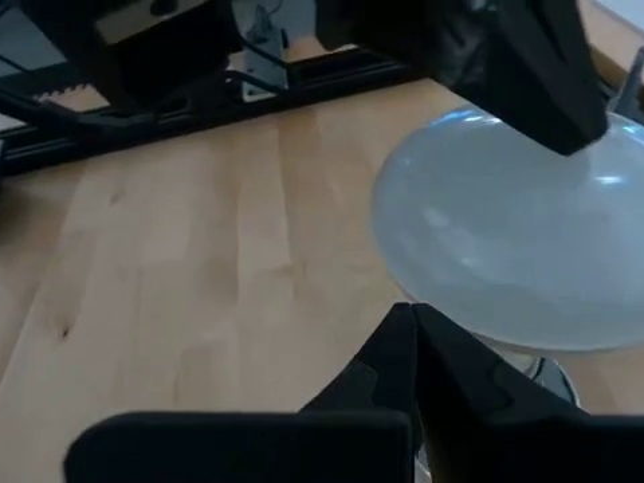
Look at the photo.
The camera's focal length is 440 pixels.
<question>what depth is the surface at (164, 270) at
A: 0.37 m B: 0.60 m C: 0.23 m</question>
<answer>A</answer>
<question>Estimate the camera's range to the surface at (578, 340).
A: 0.11 m B: 0.21 m C: 0.06 m D: 0.03 m</question>
<answer>A</answer>
<question>Give me the depth of the surface at (566, 165).
A: 0.08 m B: 0.05 m C: 0.12 m D: 0.04 m</question>
<answer>C</answer>
